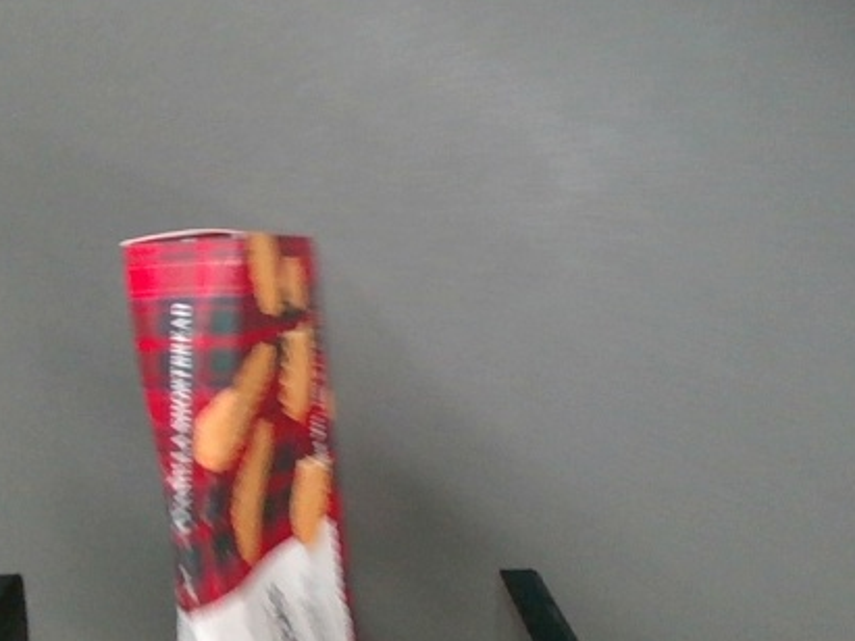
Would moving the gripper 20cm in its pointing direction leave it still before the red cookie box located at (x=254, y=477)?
No.
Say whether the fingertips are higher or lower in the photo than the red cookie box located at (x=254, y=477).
Lower.
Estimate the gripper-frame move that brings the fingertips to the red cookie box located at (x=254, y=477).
Left by 1.0cm, down by 2.9cm, forward by 13.6cm.
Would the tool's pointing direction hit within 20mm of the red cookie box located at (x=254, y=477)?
No.
